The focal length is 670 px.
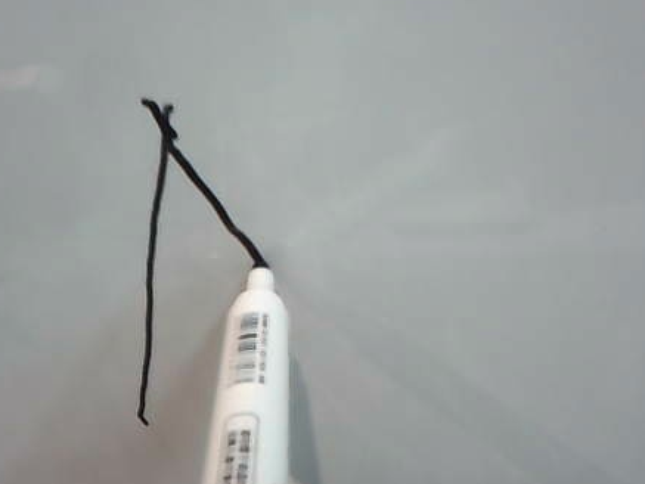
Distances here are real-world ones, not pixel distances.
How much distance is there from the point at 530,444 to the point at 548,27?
4.32 inches

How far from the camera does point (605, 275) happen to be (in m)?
0.16

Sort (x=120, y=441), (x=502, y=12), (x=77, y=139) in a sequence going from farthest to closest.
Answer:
(x=120, y=441)
(x=77, y=139)
(x=502, y=12)

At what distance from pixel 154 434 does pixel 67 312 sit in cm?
5.4

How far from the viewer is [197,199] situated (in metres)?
0.18

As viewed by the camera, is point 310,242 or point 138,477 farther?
point 138,477

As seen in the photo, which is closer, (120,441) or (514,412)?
(514,412)

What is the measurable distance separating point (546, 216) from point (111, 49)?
115 millimetres

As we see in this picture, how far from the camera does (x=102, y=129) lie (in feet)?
0.60

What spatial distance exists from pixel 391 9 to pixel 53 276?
0.14 meters

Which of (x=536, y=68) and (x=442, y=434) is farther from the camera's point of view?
(x=442, y=434)

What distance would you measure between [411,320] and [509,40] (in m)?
0.07

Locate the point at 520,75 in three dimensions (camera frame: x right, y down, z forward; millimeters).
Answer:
(42, -35, 146)

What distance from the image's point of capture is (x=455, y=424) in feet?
0.63

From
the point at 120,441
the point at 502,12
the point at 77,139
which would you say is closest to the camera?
the point at 502,12

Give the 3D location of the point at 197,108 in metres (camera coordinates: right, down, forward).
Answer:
(-0.032, -0.034, 0.172)

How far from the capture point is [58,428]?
25.1 cm

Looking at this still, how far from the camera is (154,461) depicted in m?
0.24

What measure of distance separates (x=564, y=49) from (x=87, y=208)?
135mm

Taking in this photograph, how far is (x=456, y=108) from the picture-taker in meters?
0.15

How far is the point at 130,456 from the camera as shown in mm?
246

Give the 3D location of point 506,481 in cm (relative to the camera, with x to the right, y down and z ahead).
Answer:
(5.3, 6.9, 19.4)

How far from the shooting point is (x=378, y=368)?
19.1 centimetres
